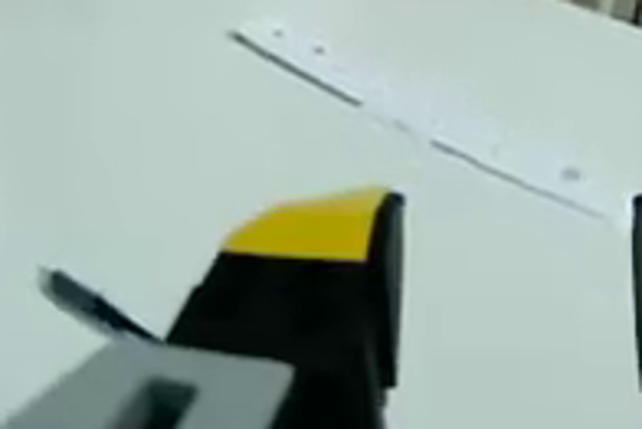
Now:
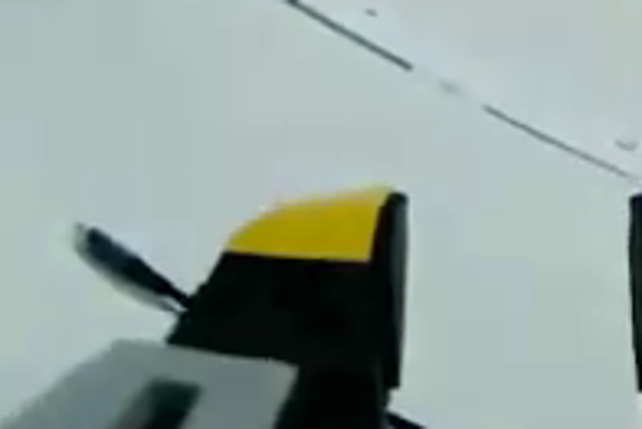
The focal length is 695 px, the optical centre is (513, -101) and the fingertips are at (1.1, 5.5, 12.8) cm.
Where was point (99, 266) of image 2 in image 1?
[65, 305]
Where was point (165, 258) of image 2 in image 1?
[127, 299]
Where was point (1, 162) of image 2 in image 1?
out of view
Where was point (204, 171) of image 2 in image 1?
[159, 209]
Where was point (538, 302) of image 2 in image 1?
[493, 333]
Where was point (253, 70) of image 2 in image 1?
[208, 111]
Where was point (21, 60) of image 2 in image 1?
out of view
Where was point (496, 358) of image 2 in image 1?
[459, 388]
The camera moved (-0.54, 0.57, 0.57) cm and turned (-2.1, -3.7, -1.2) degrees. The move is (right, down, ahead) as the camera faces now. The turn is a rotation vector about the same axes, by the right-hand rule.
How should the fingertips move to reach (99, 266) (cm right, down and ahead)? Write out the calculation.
Same point in image 1: (65, 305)
Lens distortion: too large to triangulate
Depth by eye ≈ 16.5 cm
Right of the camera ≈ -12.9 cm
Down from the camera ≈ 11.4 cm
From the fingertips = (right, down, depth) - fingertips = (-12.9, 11.4, 16.5) - (1.1, 5.5, 12.8) = (-14.0, 5.9, 3.7) cm
Between the fingers? no
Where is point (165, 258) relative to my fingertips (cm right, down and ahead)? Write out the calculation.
Same point in image 1: (127, 299)
Lens distortion: too large to triangulate
Depth by eye ≈ 18.4 cm
Right of the camera ≈ -11.4 cm
Down from the camera ≈ 11.7 cm
From the fingertips = (right, down, depth) - fingertips = (-11.4, 11.7, 18.4) - (1.1, 5.5, 12.8) = (-12.5, 6.2, 5.6) cm
Between the fingers? no
